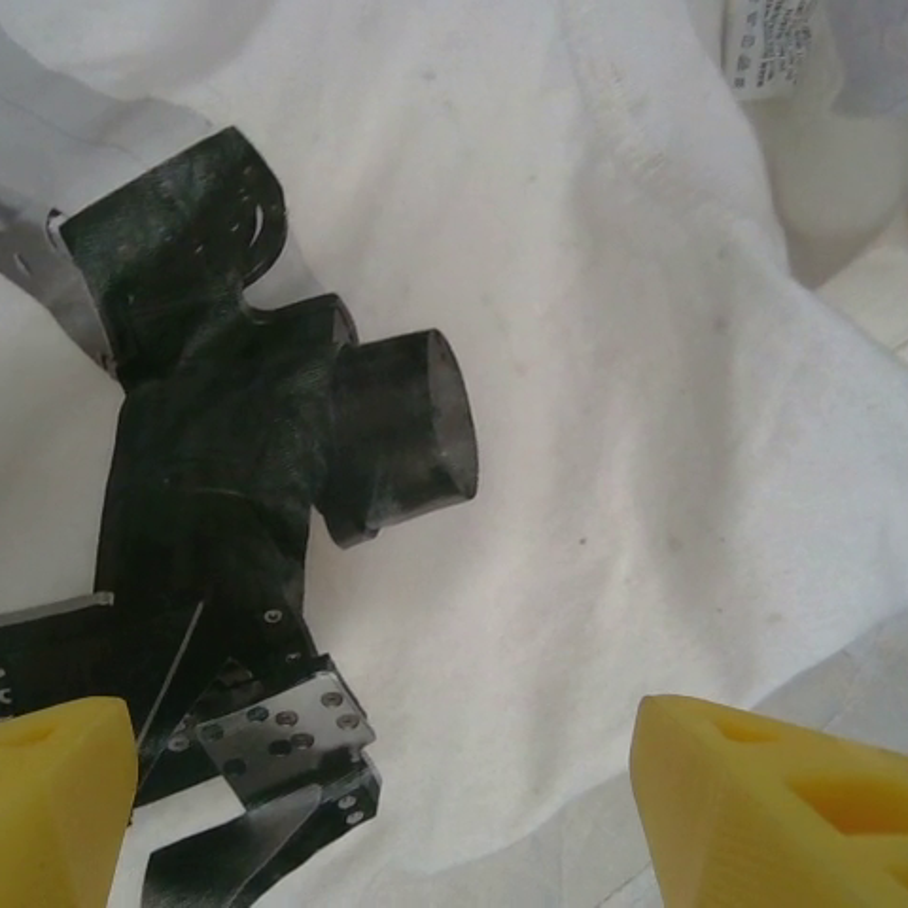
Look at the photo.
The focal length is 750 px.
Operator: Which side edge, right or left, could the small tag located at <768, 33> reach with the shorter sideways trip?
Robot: Right
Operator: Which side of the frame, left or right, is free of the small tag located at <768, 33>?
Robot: Left
